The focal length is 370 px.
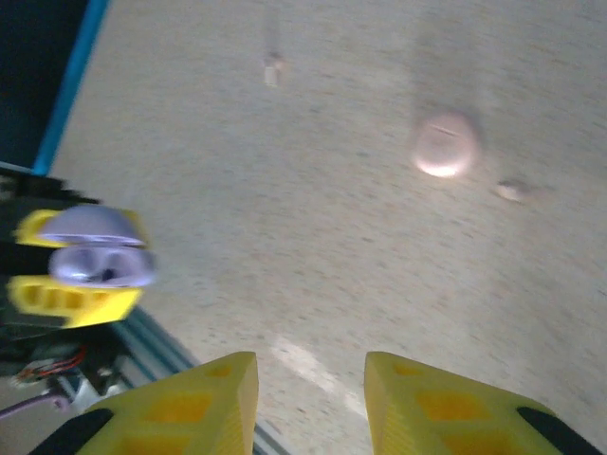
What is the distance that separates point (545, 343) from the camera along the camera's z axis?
238 mm

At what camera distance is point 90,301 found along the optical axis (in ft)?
0.638

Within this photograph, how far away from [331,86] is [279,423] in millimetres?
311

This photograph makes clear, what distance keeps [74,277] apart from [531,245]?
10.86 inches

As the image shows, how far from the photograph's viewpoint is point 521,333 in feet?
0.805

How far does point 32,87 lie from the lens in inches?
24.42

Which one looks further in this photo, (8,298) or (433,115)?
(433,115)

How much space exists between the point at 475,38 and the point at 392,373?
299 millimetres

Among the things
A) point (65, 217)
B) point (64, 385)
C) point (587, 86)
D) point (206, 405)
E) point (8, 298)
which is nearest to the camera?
point (206, 405)

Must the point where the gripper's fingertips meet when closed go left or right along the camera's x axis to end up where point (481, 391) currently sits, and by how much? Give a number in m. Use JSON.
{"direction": "right", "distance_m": 0.031}

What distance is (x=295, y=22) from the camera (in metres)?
0.381

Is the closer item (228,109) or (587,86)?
(587,86)

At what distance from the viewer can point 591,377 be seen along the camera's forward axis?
0.224 m

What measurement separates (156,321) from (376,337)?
0.878 ft

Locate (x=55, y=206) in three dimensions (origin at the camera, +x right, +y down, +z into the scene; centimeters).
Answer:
(-13.4, -1.4, 19.7)

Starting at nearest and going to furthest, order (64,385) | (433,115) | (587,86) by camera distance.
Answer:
(587,86), (433,115), (64,385)

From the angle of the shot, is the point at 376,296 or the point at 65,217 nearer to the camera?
the point at 65,217

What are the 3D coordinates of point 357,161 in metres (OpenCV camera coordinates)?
(0.045, -0.061, 0.324)

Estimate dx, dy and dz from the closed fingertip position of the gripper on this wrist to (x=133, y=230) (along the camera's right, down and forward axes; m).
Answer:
(-0.084, -0.035, 0.085)

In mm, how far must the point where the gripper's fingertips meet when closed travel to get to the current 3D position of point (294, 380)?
253

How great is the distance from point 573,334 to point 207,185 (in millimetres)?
353

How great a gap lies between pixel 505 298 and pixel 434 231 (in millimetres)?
66

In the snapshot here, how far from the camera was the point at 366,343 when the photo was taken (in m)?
0.298

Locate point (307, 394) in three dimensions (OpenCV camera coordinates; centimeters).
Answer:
(0.2, 14.1, 31.8)

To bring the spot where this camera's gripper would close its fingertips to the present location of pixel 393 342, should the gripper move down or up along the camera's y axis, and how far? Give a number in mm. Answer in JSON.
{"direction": "down", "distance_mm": 52}

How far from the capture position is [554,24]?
0.259 m

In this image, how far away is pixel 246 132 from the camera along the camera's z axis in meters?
0.396
